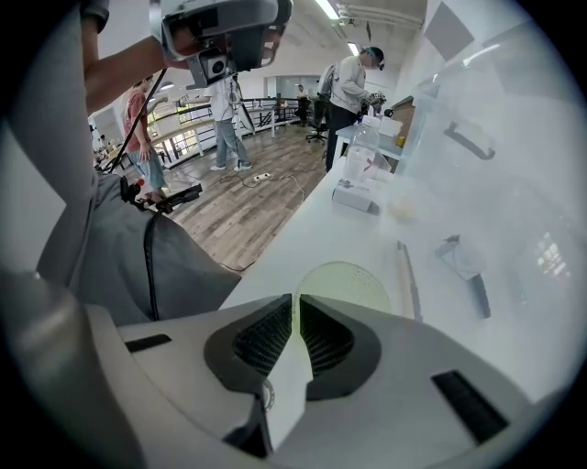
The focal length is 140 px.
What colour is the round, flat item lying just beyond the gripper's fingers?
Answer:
Pale green.
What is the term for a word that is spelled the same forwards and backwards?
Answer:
Such a word is called a palindrome.
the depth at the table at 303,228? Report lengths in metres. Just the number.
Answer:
0.26
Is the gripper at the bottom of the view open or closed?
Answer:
Closed, or nearly so.
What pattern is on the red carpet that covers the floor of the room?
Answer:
The floor is wood-look planks, not red carpet.
